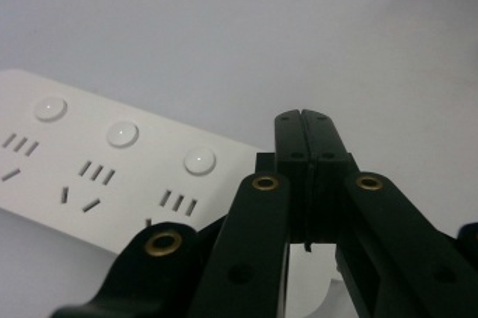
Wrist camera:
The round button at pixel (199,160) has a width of 1.5 centimeters.
